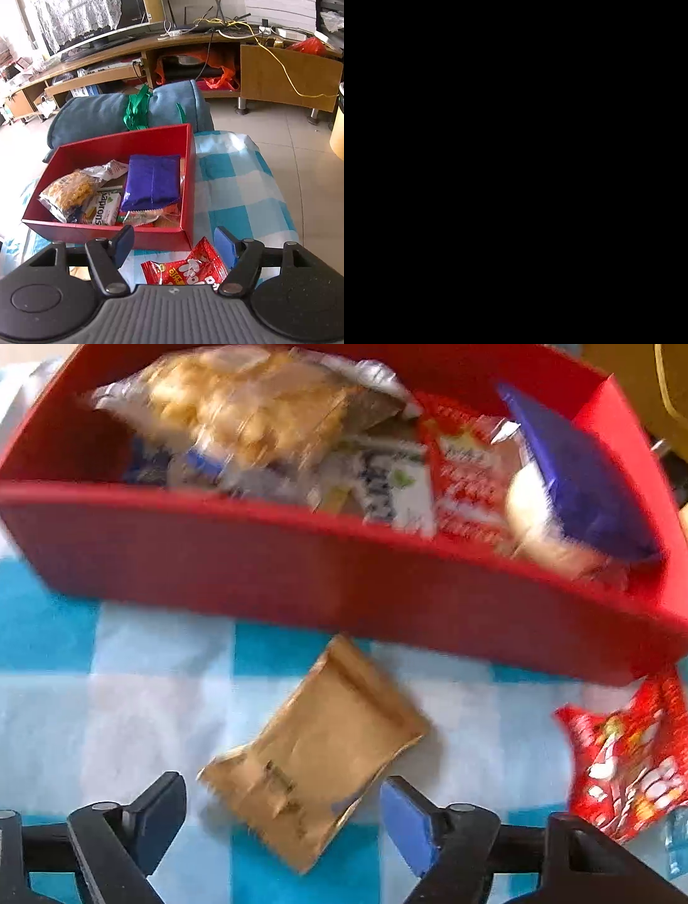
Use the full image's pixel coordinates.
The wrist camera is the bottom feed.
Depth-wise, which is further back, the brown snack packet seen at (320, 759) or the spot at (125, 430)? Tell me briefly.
Looks like the spot at (125, 430).
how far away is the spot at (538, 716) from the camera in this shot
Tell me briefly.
Roughly 19.4cm from the viewpoint.
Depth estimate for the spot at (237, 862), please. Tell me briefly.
I'd estimate 14.4cm.
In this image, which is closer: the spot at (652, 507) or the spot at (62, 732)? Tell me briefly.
The spot at (62, 732) is the nearer one.
